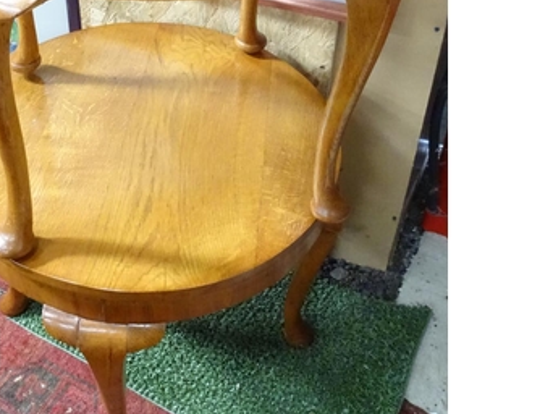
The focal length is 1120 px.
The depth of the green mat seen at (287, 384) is 1.76 meters.
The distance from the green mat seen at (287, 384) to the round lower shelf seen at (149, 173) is 0.45 meters.
